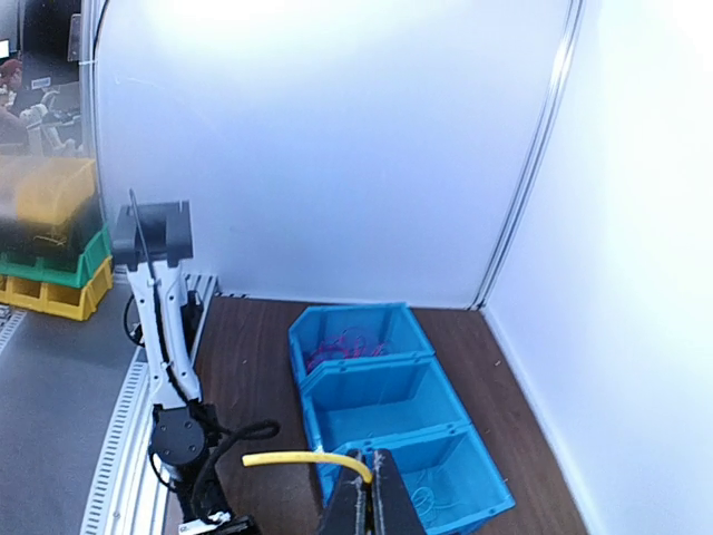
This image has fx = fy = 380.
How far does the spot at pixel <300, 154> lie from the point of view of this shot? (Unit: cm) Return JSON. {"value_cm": 76.7}
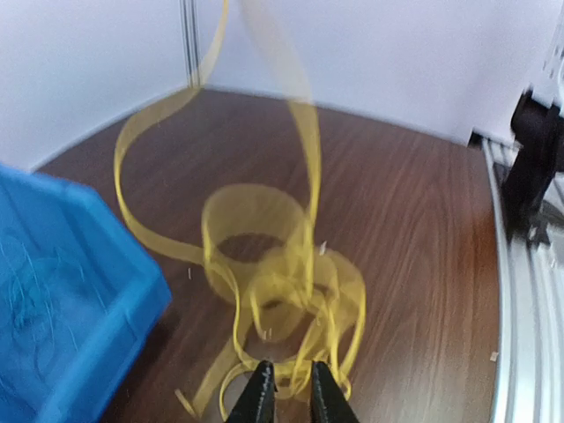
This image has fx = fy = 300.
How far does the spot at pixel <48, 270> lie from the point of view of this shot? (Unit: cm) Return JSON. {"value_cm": 23.4}
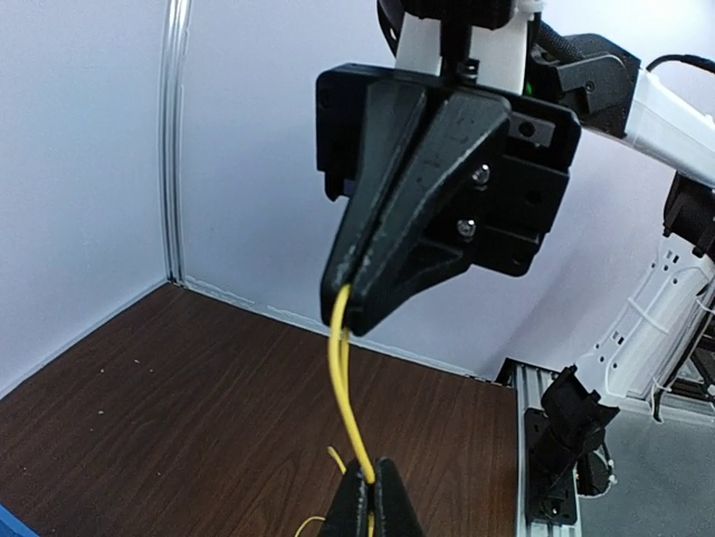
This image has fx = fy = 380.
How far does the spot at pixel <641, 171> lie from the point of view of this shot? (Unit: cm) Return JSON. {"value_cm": 44.1}
